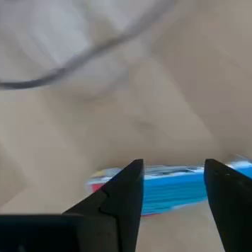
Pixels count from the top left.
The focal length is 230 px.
Seen from the wrist camera, the blue granola bar at (180, 185) sits off the gripper axis vertically, at 4.0 centimeters down.
The axial distance from the jaws to the blue granola bar at (180, 185) is 4.5 centimeters.
To line the gripper up with the blue granola bar at (180, 185), it needs to move 0.9 centimeters to the right.
